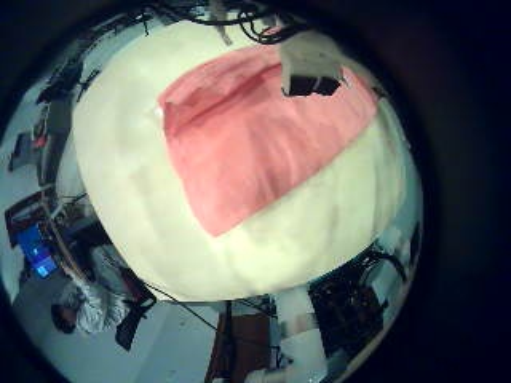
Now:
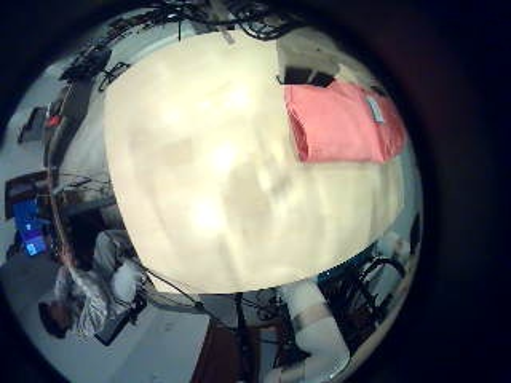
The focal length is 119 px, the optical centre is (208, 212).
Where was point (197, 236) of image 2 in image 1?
[176, 258]
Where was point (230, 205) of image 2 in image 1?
[200, 230]
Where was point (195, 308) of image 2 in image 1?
hidden
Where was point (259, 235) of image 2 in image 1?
[235, 255]
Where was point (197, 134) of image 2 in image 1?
[152, 159]
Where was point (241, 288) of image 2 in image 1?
[229, 297]
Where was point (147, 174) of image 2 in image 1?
[120, 204]
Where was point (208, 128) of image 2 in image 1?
[162, 150]
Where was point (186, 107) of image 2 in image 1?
[137, 128]
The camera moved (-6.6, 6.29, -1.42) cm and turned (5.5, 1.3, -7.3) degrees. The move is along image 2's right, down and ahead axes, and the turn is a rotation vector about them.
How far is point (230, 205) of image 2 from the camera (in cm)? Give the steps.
In image 1: (200, 230)
Lens distortion: small
With the camera's turn undone = (200, 230) rotated by (-5.5, -1.3, 7.3) degrees = (194, 241)
Parallax in x = 194 - 230 = -36 px
Pixels from centre = 194 - 208 = -14 px
Depth = (focal length * move right - pixels from centre * move ahead) / parallax = (119 * (-6.6) - (-14) * (-1.42)) / (-36) = (-785.4 - 19.88) / (-36) = -805.28 / (-36) = 22.4 cm
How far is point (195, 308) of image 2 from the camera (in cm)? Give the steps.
In image 1: hidden, so can't triangulate
Depth ≈ 132.7 cm
